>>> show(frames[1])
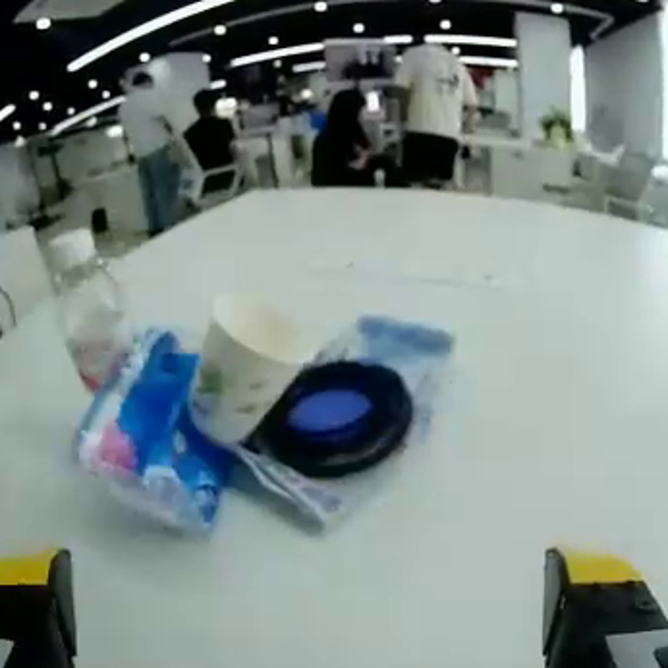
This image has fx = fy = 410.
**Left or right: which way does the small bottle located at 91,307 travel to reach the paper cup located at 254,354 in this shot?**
right

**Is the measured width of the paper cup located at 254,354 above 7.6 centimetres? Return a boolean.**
False

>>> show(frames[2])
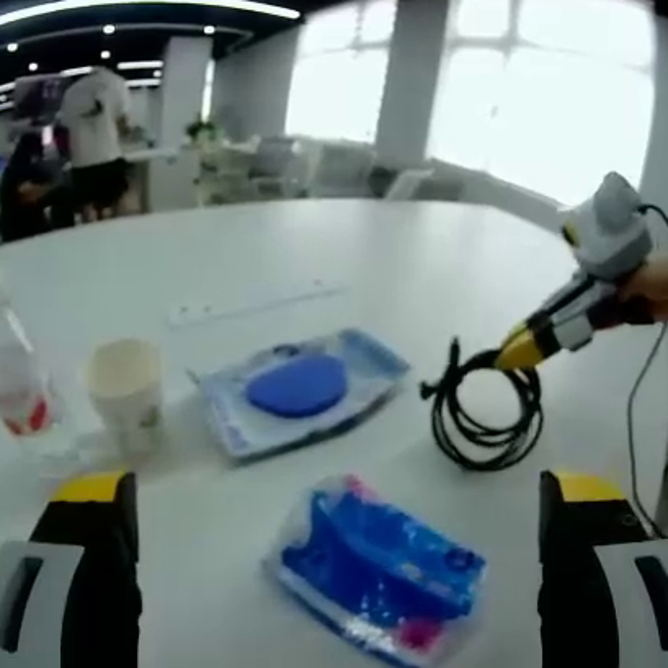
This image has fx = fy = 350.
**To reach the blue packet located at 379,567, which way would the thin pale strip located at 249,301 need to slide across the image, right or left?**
right

